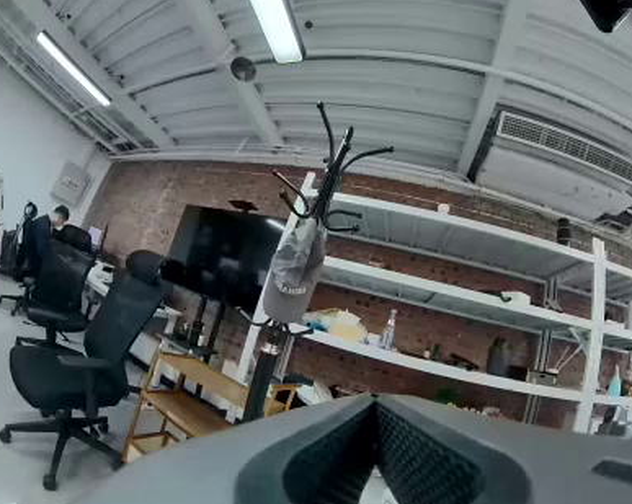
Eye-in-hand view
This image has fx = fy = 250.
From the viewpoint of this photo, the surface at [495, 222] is 72 in away.
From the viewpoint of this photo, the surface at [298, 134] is 105 in away.
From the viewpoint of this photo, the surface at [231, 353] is 83 in away.
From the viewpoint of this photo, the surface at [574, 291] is 54 in away.
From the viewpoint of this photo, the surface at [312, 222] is 26 in away.
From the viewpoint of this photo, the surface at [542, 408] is 45 in away.
